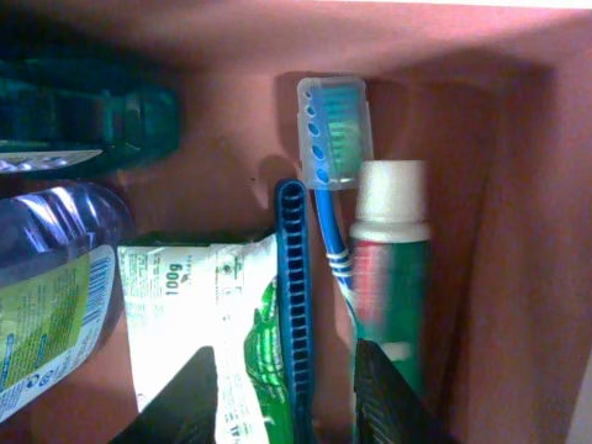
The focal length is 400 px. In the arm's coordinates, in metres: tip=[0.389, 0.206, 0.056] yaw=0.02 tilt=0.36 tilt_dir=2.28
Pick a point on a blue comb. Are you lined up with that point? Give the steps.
Blue comb: at (294, 285)
Spot straight below the gripper: (304, 297)
Error right in the image ≈ -0.004 m
Error up in the image ≈ 0.004 m
Image right, in the arm's axes = (cos(yaw), sin(yaw)) = (cos(0.02), sin(0.02)) = (1.000, 0.020)
Image up, in the arm's axes = (-sin(yaw), cos(yaw)) = (-0.020, 1.000)
Move = error right × image right + error up × image up = -0.004 × (1.000, 0.020) + 0.004 × (-0.020, 1.000) = (-0.004, 0.004) m
Goal = tip + move = (0.389, 0.206) + (-0.004, 0.004) = (0.385, 0.210) m
Distance to move = √((-0.004)² + 0.004²) = 0.006 m
Lined up (within 0.02 m)? 0.006 < 0.02, so yes
